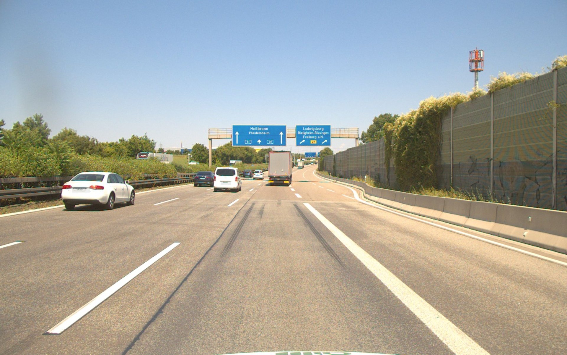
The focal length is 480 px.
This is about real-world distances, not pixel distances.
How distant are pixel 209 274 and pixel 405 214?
44.7 ft

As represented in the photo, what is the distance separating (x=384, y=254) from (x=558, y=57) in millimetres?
9006

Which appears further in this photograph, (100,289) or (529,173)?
(529,173)

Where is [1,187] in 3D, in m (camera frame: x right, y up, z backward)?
(-10.69, -0.45, -17.77)

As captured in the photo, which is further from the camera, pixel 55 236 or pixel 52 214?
pixel 52 214

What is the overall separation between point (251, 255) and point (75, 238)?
4.74m

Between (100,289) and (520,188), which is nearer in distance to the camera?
(100,289)

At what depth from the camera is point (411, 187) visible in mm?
25610

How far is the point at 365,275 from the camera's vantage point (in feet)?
24.3

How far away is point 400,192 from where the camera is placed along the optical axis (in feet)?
78.5

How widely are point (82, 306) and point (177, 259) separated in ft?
9.90

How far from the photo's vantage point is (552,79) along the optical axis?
14338 millimetres

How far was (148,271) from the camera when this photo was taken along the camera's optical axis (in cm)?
753

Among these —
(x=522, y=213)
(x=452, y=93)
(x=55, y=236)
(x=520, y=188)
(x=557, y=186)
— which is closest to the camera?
(x=55, y=236)

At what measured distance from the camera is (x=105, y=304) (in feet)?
18.5

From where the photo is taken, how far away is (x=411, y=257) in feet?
30.0

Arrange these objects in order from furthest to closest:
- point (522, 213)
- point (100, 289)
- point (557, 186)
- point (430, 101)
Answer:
1. point (430, 101)
2. point (557, 186)
3. point (522, 213)
4. point (100, 289)

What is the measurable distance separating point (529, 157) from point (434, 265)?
30.4 feet

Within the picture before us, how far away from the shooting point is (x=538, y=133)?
15.1 metres

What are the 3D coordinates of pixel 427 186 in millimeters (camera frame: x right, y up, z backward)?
(7109, -567, -24327)

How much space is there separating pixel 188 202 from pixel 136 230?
478 inches

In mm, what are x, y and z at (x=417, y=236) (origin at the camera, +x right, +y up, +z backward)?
(3421, -1553, -12599)

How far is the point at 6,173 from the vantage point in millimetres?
17738
